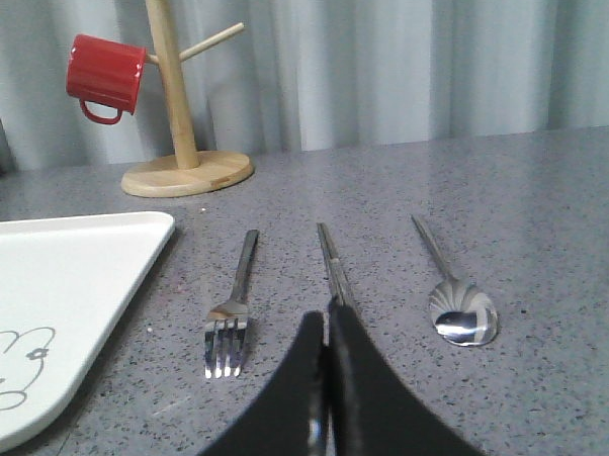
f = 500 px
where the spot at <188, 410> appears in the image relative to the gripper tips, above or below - Below.
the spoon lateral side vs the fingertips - Right.
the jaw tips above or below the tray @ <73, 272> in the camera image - Below.
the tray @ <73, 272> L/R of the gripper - Left.
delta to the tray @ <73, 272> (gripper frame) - Left 192 mm, down 107 mm, forward 239 mm.
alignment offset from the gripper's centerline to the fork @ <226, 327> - Left 58 mm, down 92 mm.
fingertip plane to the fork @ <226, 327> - 146 mm.
